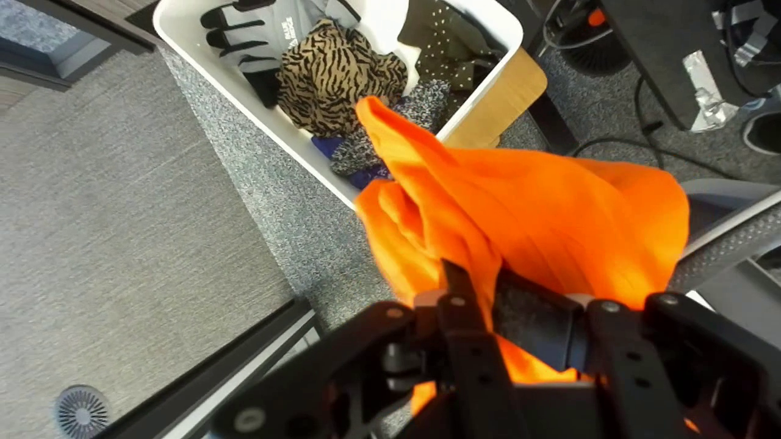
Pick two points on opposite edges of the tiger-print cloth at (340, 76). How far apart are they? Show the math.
Physical span ≈ 16.4 cm
Opposite edges: (293, 121), (371, 49)
Span in pixels = √((371 − 293)² + (121 − 49)²) = 106 px
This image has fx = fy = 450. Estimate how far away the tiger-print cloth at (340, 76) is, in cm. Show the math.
Distance = focal length × physical span / span in pixels = 450 × 16.4 / 106 = 69.6 cm
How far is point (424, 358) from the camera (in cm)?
12.1
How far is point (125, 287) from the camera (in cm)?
152.7
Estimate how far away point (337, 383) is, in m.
0.097
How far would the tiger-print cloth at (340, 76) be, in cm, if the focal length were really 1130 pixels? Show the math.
Distance = focal length × physical span / span in pixels = 1130 × 16.4 / 106 = 174.8 cm
